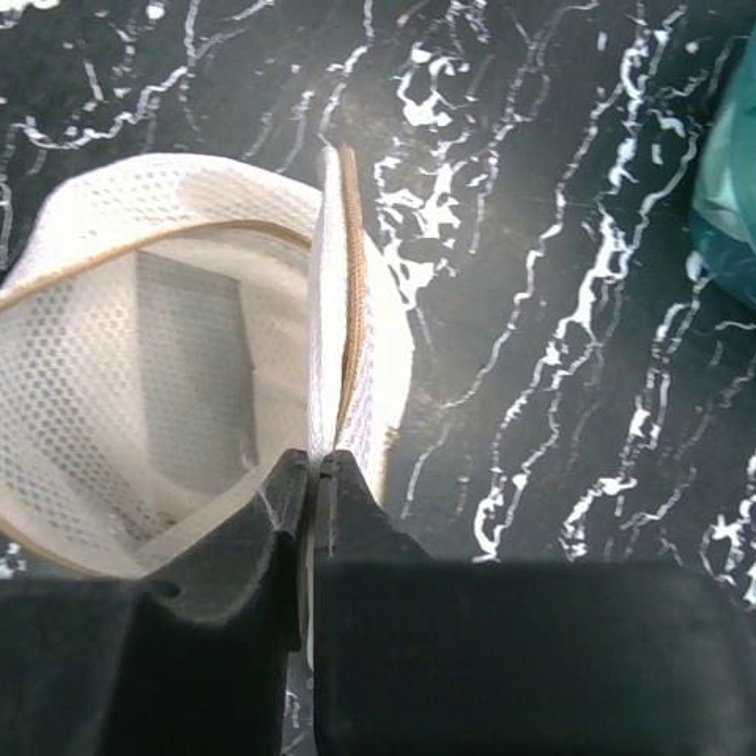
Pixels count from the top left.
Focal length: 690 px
Would taping a card over the left half of the image leave the laundry bag near x=185, y=345 mostly uncovered?
Answer: no
With x increasing rightward, is the step dx from the image centre to the teal bin near x=745, y=229 positive?
Answer: yes
